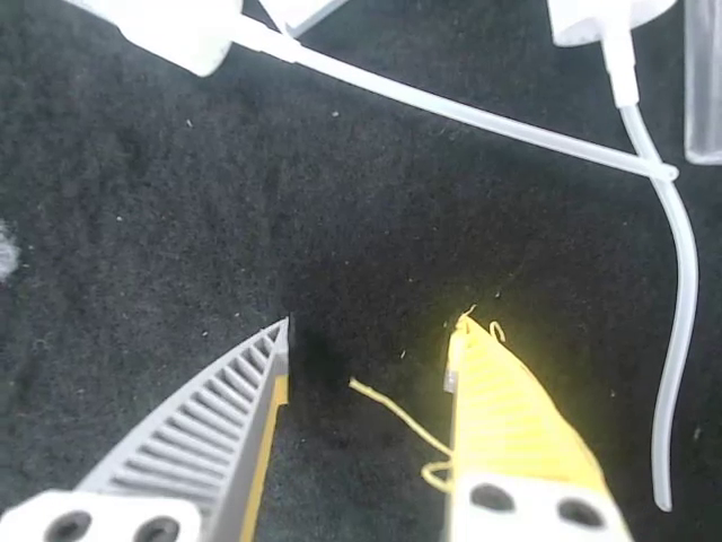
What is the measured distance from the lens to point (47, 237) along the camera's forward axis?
5.04 inches

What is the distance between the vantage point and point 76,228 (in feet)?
0.419

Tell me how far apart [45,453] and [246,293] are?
0.221 ft

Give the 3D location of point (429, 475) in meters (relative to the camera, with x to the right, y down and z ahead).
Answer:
(0.021, 0.054, 0.132)

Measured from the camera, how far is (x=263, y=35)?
0.399 feet

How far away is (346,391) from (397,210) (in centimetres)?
4.7

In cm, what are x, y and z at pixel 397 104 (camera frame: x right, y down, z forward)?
(1.2, -3.9, 12.4)

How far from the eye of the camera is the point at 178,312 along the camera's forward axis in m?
0.129

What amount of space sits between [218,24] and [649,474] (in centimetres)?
15.3

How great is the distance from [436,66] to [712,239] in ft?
0.263

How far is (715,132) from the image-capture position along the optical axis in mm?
123

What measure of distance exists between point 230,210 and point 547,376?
0.293 feet

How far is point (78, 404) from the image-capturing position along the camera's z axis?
5.19 inches

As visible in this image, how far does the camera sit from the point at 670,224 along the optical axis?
125 millimetres

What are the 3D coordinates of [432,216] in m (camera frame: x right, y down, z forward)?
(0.021, -0.012, 0.126)

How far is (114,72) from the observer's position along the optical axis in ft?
0.408

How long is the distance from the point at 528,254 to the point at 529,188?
0.053 ft

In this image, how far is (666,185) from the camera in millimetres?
116
